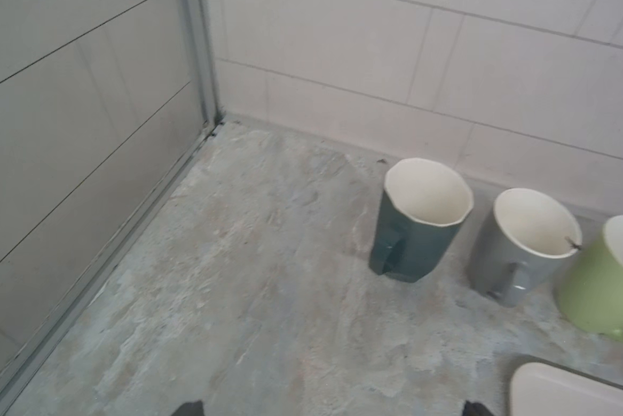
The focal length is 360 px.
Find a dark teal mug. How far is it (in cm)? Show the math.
Pixel: (407, 249)
Opposite edges: (412, 282), (434, 161)
Size in the image = √((434 - 412)² + (282 - 161)²) = 123 px
Physical size ≈ 12.3 cm
Distance = focal length × physical size / size in the image = 360 × 12.3 / 123 = 36.0 cm
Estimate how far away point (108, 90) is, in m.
0.403
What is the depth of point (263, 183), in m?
0.483
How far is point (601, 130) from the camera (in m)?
0.461
